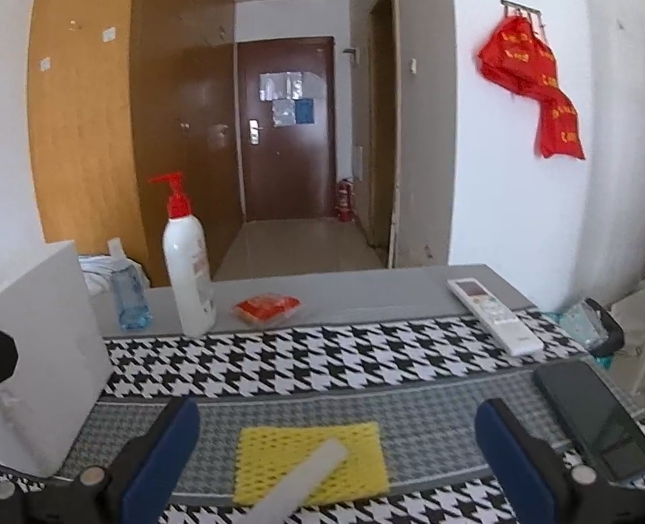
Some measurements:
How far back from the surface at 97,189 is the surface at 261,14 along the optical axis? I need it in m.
Roughly 1.84 m.
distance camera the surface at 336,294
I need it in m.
Roughly 0.52 m.
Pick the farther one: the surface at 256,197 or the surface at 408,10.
The surface at 256,197.
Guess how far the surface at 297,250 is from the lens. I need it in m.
Roughly 3.00 m.
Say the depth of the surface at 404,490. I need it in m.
Roughly 0.21 m.
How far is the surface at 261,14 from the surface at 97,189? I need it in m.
Roughly 3.00 m.
